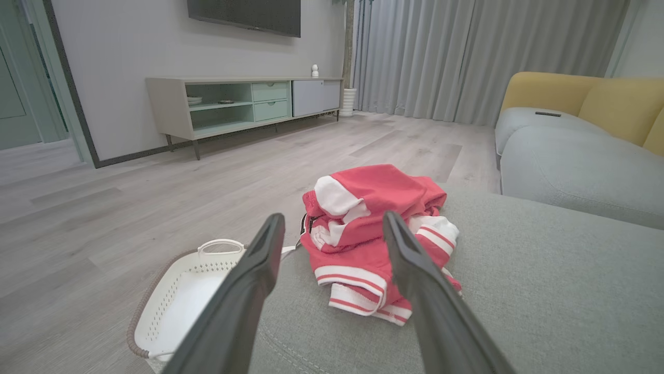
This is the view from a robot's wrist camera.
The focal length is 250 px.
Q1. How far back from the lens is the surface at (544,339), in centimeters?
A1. 22.0 centimeters

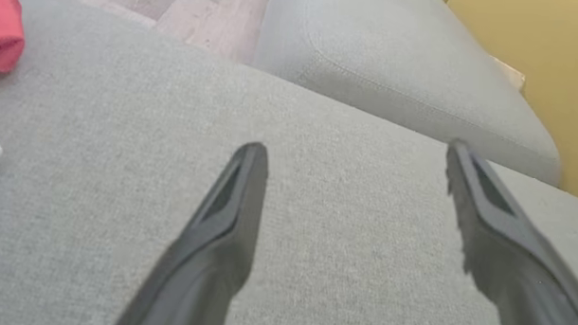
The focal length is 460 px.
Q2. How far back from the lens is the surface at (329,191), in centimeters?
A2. 35.1 centimeters

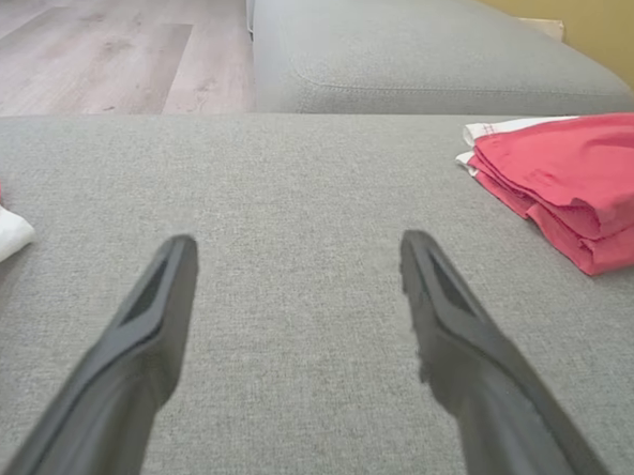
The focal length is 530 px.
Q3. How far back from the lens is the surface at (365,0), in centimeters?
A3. 106.9 centimeters

